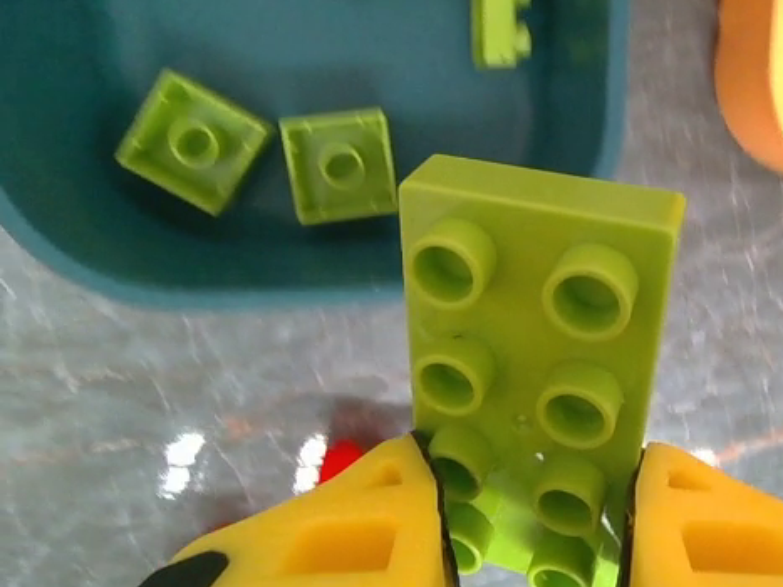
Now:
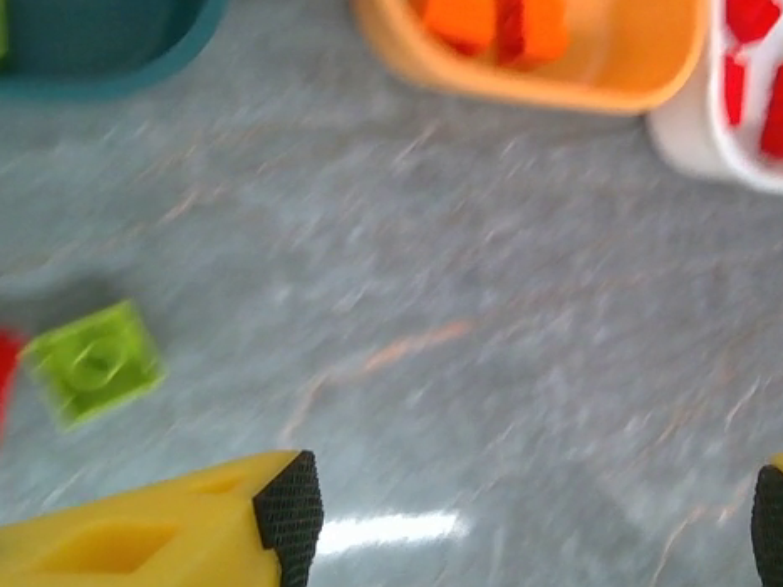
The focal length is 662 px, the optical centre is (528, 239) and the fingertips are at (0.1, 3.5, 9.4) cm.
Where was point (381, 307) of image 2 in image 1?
[722, 409]
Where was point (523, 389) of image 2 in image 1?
out of view
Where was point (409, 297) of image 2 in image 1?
[752, 399]
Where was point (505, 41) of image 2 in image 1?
out of view
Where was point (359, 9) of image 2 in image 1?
[724, 95]
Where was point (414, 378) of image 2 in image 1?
[751, 478]
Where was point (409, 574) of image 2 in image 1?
out of view
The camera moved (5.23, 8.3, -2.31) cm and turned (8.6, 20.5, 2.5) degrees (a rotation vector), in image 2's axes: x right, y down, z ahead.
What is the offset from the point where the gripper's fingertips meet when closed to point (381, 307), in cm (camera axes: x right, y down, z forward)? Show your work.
In image 1: (722, 409)
Lens distortion: small
Corrected for the turn = (722, 409) rotated by (-8.6, -20.5, -2.5) degrees = (492, 508)
Disparity in y = 508 - 307 = 201 px
Pixels from centre = 508 - 239 = 269 px
Depth = (focal length * move down - pixels from centre * move ahead) / disparity = (662 * 8.3 - 269 * (-2.31)) / 201 = (5494.6 - (-621.39)) / 201 = 6115.99 / 201 = 30.4 cm
Right of the camera = (x - centre x) * depth / focal length = (381 - 528) * 30.4 / 662 = -6.8 cm
Down from the camera = (y - centre y) * depth / focal length = (307 - 239) * 30.4 / 662 = 3.1 cm
Offset = (right, down, depth) - fingertips = (-6.8, 3.1, 30.4) - (0.1, 3.5, 9.4) = (-6.9, -0.4, 21.0) cm
Between the fingers? no
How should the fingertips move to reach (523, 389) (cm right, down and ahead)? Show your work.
In image 1: out of view, so can't triangulate
Depth ≈ 34.2 cm
Right of the camera = (x - centre x) * depth / focal length = (523 - 528) * 34.2 / 662 = -0.3 cm
Down from the camera = (y - centre y) * depth / focal length = (389 - 239) * 34.2 / 662 = 7.7 cm
Offset = (right, down, depth) - fingertips = (-0.3, 7.7, 34.2) - (0.1, 3.5, 9.4) = (-0.4, 4.2, 24.8) cm
Between the fingers? no
